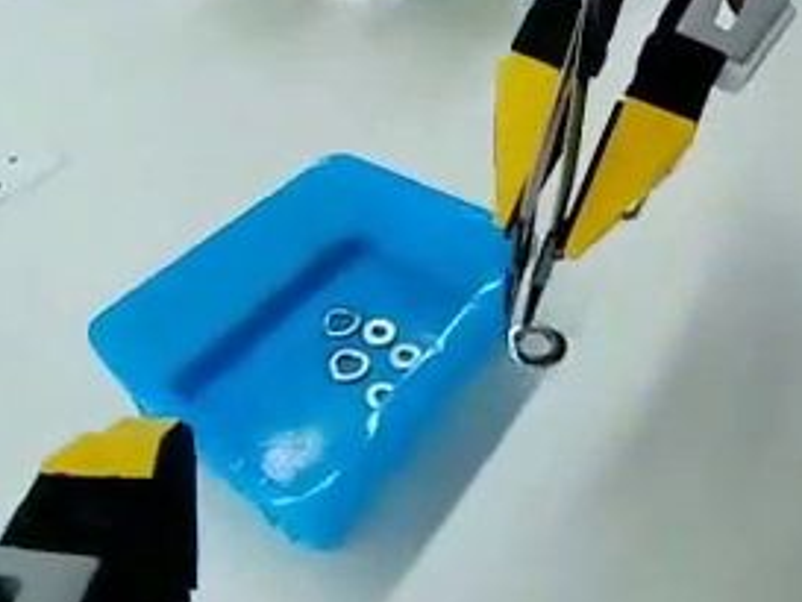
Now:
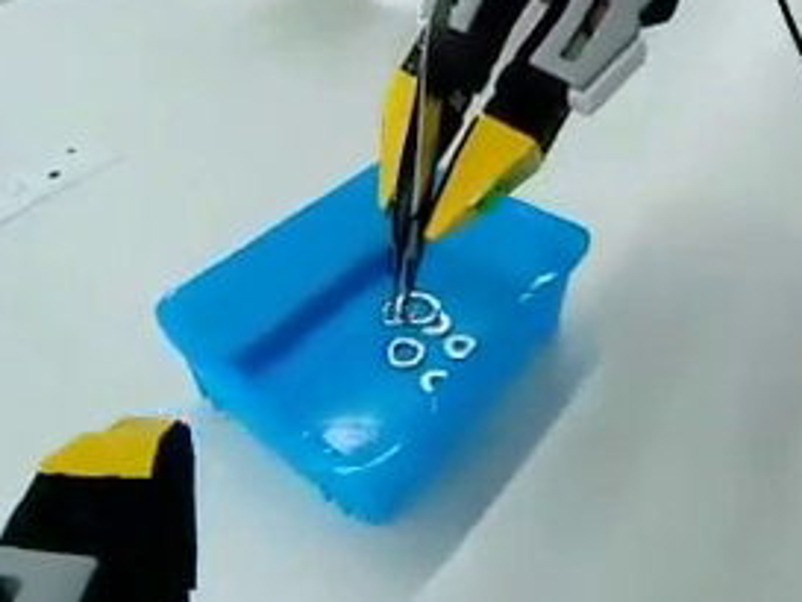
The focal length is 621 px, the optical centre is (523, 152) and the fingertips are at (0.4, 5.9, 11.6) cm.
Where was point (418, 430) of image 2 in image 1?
[365, 448]
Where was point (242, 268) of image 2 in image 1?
[178, 280]
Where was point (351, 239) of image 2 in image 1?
[294, 245]
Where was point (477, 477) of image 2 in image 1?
[429, 495]
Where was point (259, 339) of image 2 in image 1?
[198, 355]
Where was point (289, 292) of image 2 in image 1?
[228, 304]
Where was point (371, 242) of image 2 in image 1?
[316, 247]
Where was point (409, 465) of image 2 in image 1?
[356, 487]
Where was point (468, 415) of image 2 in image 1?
[417, 430]
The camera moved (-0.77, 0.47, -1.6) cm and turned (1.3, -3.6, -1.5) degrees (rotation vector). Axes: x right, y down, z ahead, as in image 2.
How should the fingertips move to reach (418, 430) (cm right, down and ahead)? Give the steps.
In image 1: (365, 448)
Lens distortion: too large to triangulate
Depth ≈ 19.4 cm
Right of the camera ≈ -3.6 cm
Down from the camera ≈ 9.5 cm
Offset = (right, down, depth) - fingertips = (-3.6, 9.5, 19.4) - (0.4, 5.9, 11.6) = (-4.0, 3.6, 7.8) cm
Between the fingers? no
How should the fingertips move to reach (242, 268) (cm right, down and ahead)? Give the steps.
In image 1: (178, 280)
Lens distortion: too large to triangulate
Depth ≈ 25.2 cm
Right of the camera ≈ -12.5 cm
Down from the camera ≈ 5.2 cm
Offset = (right, down, depth) - fingertips = (-12.5, 5.2, 25.2) - (0.4, 5.9, 11.6) = (-12.9, -0.7, 13.6) cm
Between the fingers? no
